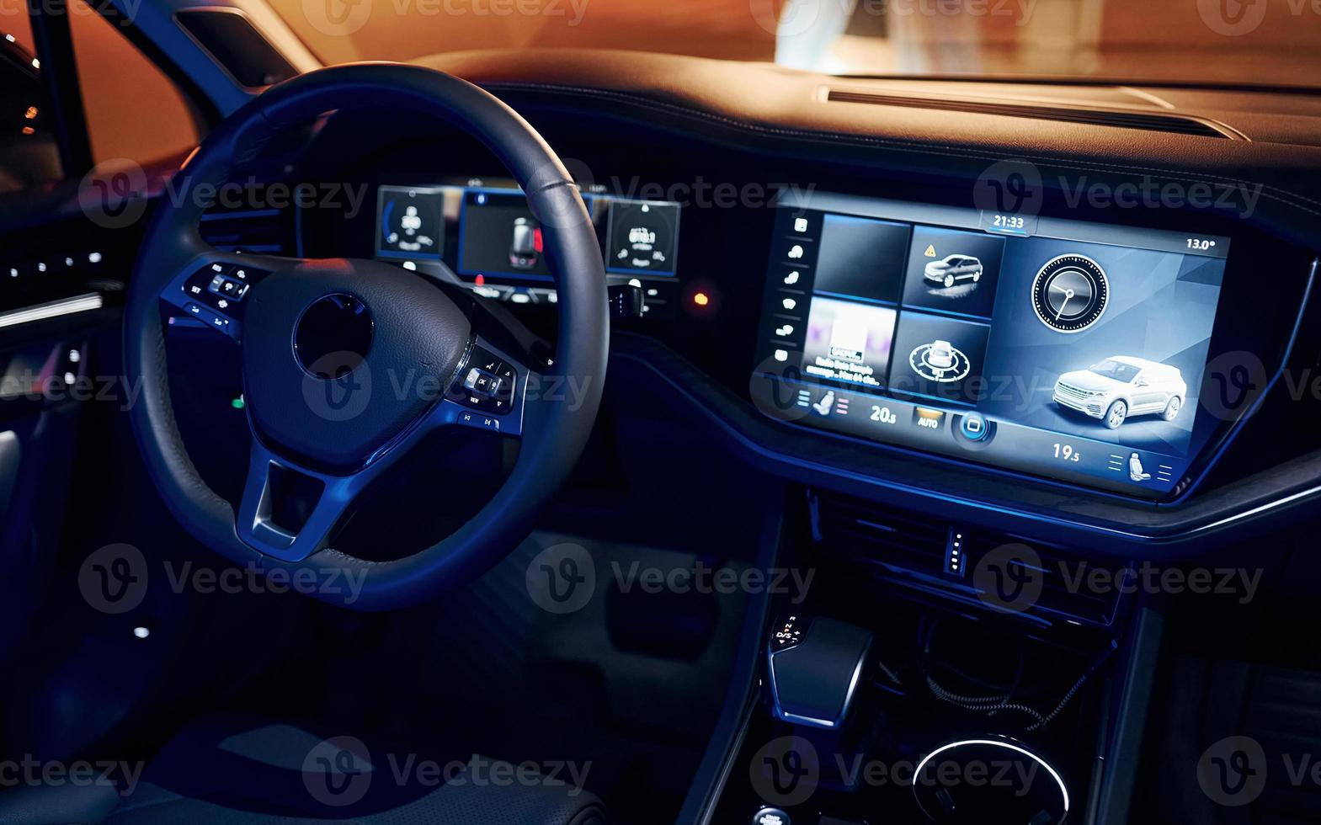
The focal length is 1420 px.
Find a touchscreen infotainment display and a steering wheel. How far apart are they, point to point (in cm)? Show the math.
Touchscreen infotainment display: at (991, 336), depth: about 106.5 cm
Steering wheel: at (362, 353), depth: about 98.0 cm
Difference in the image plane: about 45.5 cm
Depth difference = 106.5 - 98.0 = 8.5 cm
Distance = sqrt(difference in the image plane^2 + depth difference^2) = sqrt(45.5^2 + 8.5^2) = 46.3 cm
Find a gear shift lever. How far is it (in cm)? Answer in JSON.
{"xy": [815, 669], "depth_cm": 112.2}
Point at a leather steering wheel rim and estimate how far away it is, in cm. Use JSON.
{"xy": [540, 420], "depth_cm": 94.4}
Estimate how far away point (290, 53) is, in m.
1.270
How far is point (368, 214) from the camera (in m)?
1.260
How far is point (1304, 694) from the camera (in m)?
1.153
